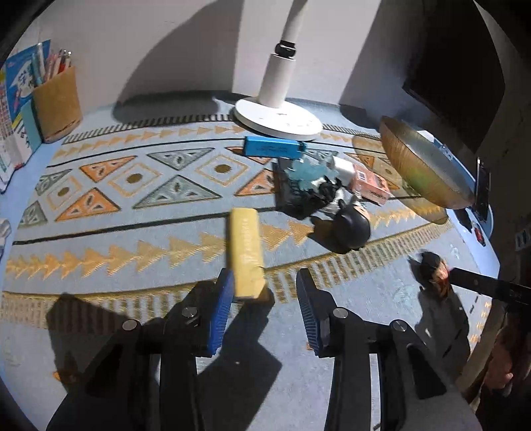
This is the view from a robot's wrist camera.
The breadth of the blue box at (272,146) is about 2.6 cm.
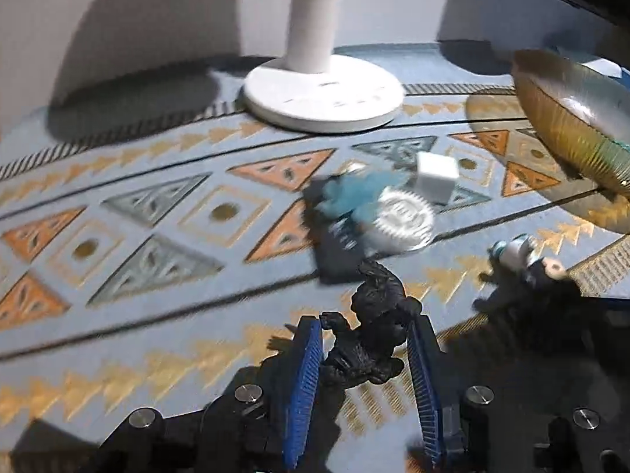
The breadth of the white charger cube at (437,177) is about 2.9 cm.
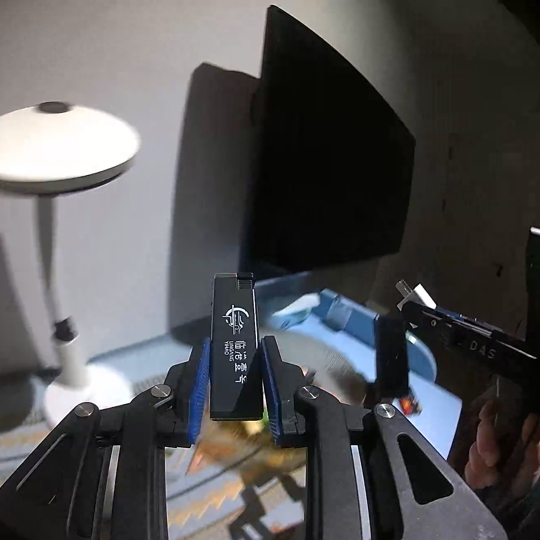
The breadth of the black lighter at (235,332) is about 2.3 cm.
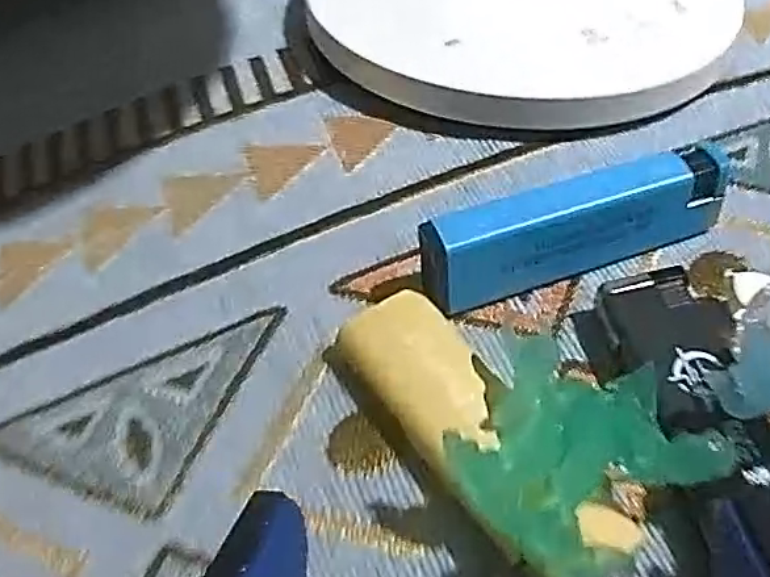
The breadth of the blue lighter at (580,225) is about 2.4 cm.
